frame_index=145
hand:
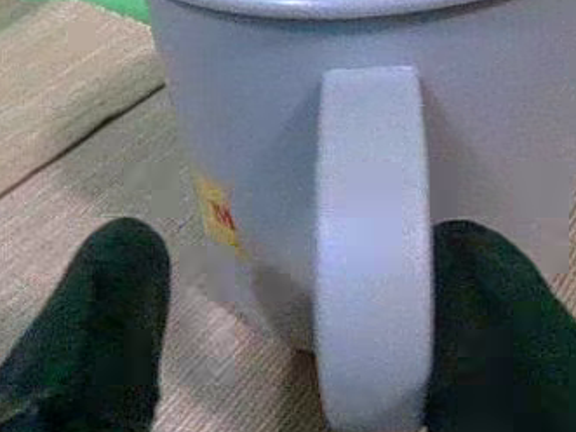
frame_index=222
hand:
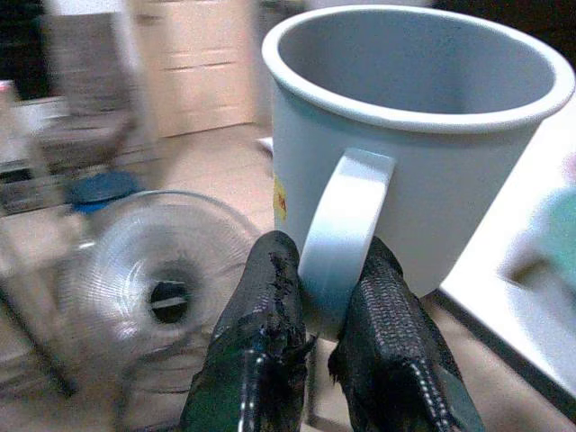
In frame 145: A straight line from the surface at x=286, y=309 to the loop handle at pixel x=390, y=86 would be 59 mm long.
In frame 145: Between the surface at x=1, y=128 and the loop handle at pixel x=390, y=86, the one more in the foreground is the loop handle at pixel x=390, y=86.
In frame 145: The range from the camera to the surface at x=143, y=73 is 264 mm.
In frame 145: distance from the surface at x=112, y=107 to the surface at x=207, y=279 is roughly 105 mm
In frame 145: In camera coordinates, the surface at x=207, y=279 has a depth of 173 mm.
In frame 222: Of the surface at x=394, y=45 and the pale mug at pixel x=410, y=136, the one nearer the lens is the pale mug at pixel x=410, y=136.
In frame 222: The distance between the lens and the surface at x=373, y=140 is 82 mm.
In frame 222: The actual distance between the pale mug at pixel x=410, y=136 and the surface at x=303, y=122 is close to 27 mm.
